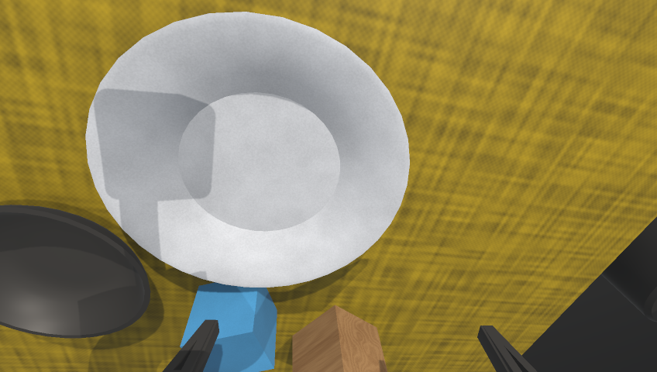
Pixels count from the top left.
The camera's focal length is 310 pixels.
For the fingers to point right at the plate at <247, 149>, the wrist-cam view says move up.
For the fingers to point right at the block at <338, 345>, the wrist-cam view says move down.
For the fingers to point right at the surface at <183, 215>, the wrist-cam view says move up.
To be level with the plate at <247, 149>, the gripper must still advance 5 cm.
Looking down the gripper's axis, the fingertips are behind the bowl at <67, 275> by 6 cm.
